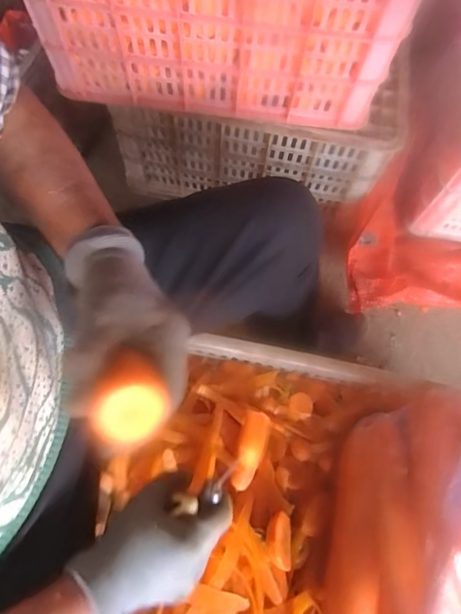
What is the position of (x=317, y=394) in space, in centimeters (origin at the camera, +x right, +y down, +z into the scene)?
(11.5, 10.8, 60.8)

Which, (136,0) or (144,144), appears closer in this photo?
(136,0)

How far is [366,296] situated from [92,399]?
61.7 centimetres

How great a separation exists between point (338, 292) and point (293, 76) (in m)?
0.430

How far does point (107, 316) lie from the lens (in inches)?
10.66

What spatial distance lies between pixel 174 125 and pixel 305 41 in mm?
288

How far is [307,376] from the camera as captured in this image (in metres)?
0.608

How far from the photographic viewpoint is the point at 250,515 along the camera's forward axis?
1.772 ft

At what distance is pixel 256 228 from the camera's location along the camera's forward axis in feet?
1.479

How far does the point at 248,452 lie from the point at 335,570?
0.142 meters

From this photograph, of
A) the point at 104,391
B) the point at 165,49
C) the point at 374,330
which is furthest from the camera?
the point at 374,330

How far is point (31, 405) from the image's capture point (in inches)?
12.54

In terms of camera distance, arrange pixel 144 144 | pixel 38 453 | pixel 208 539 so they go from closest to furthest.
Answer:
pixel 38 453
pixel 208 539
pixel 144 144

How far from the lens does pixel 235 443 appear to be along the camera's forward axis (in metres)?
0.559

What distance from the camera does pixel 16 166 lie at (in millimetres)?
315

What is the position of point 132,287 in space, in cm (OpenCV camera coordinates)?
(-6.4, -1.6, 28.7)

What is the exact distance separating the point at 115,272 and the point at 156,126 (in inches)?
19.89

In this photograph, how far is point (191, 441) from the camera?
55.9 cm

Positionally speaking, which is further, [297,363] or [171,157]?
[171,157]

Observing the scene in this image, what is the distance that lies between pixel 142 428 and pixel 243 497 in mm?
335

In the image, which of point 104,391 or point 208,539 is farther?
point 208,539

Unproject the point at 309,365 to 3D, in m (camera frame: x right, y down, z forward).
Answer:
(0.097, 0.065, 0.554)

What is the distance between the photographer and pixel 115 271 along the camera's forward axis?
0.294 meters
